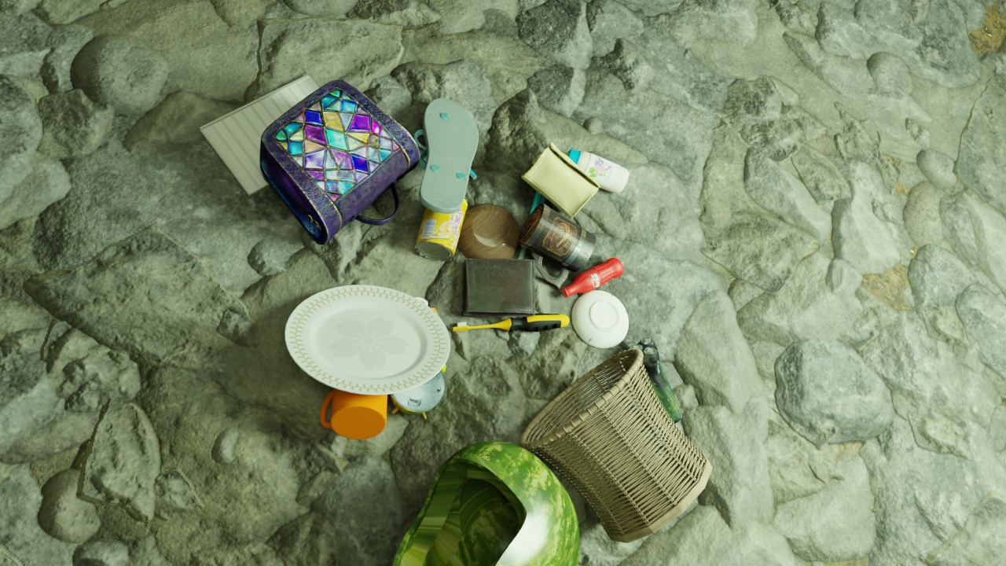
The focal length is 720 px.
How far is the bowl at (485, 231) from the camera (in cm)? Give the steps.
Edges: (460, 231), (519, 231)
Physical size across the view ≈ 10.1 cm
Size in pixels = 519 - 460 = 59 px
Distance = focal length * physical size / size in pixels = 720 * 10.1 / 59 = 123.3 cm
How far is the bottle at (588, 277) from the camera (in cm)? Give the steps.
Edges: (562, 294), (622, 263)
Physical size across the view ≈ 11.7 cm
Size in pixels = sqrt((622 - 562)^2 + (294 - 263)^2) = 68 px
Distance = focal length * physical size / size in pixels = 720 * 11.7 / 68 = 123.9 cm
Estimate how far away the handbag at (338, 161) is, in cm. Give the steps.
Edges: (297, 102), (391, 219)
Physical size across the view ≈ 24.1 cm
Size in pixels = sqrt((391 - 297)^2 + (219 - 102)^2) = 150 px
Distance = focal length * physical size / size in pixels = 720 * 24.1 / 150 = 115.7 cm
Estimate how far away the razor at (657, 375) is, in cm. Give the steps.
Edges: (643, 338), (677, 422)
Physical size across the view ≈ 15.1 cm
Size in pixels = sqrt((677 - 643)^2 + (422 - 338)^2) = 91 px
Distance = focal length * physical size / size in pixels = 720 * 15.1 / 91 = 119.5 cm
